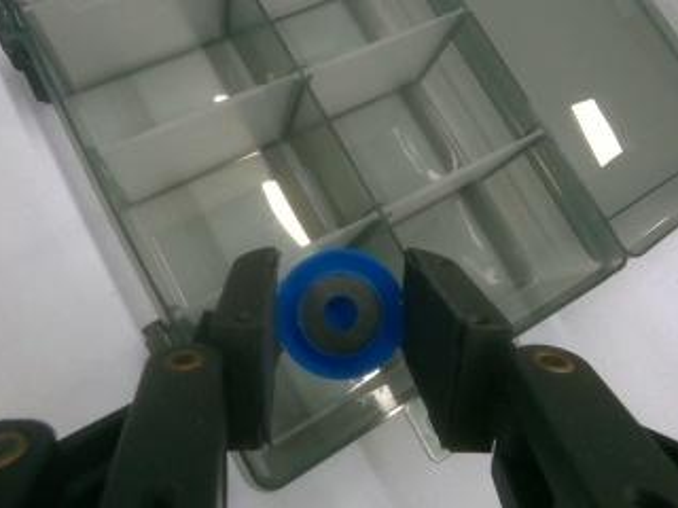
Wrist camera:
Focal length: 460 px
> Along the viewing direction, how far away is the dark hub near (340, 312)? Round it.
9cm.
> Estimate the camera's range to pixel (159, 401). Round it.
6cm.
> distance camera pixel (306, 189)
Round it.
17cm.
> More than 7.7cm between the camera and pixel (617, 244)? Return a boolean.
True
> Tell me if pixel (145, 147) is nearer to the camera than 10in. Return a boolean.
True
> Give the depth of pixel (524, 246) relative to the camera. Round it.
19cm.
